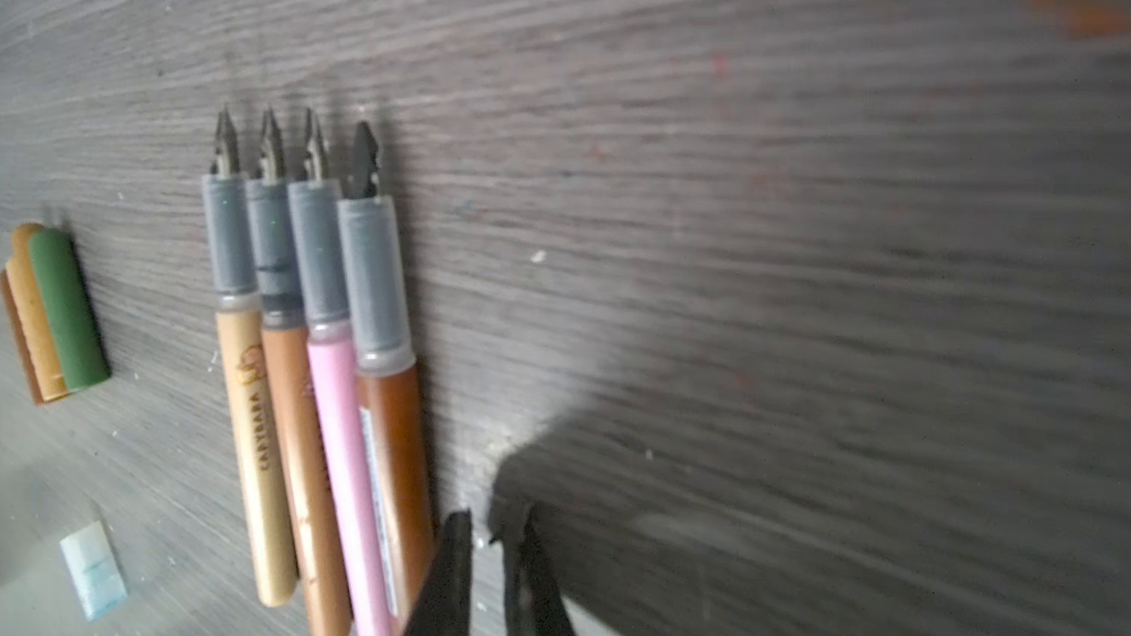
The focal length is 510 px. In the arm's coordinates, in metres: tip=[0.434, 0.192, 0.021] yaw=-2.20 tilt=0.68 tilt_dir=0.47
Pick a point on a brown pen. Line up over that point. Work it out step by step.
Brown pen: at (270, 224)
Where the gripper would land: (502, 521)
Offset right in the image ≈ -0.053 m
Offset up in the image ≈ 0.052 m
Image right, in the arm's axes = (cos(yaw), sin(yaw)) = (cos(-2.20), sin(-2.20)) = (-0.589, -0.808)
Image up, in the arm's axes = (-sin(yaw), cos(yaw)) = (0.808, -0.589)
Move = offset right * image right + offset up * image up = -0.053 * (-0.589, -0.808) + 0.052 * (0.808, -0.589) = (0.073, 0.012) m
New position = tip + move = (0.434, 0.192) + (0.073, 0.012) = (0.507, 0.204) m
Distance to move = sqrt(0.073^2 + 0.012^2) = 0.074 m
Lined up to begin with (within 0.02 m)? 0.074 >= 0.02, so no
